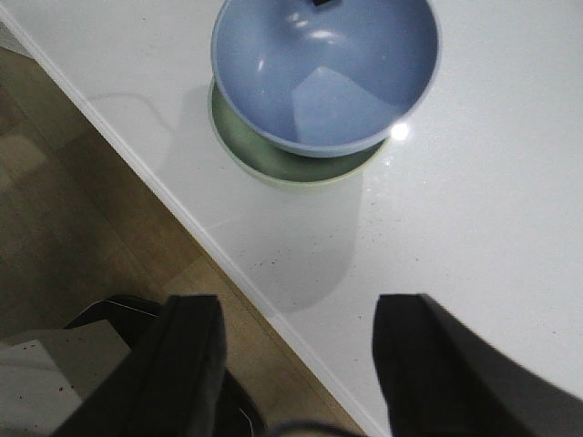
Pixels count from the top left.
Q: Find the distance between point 507,46 and the camera. I need it in meters. Number only.
A: 0.411
Q: dist point 158,406 to point 507,46 (meters)? Number only.
A: 0.440
Q: How far off is point 249,313 from whoever took this picture (meters)? Number only.
A: 1.038
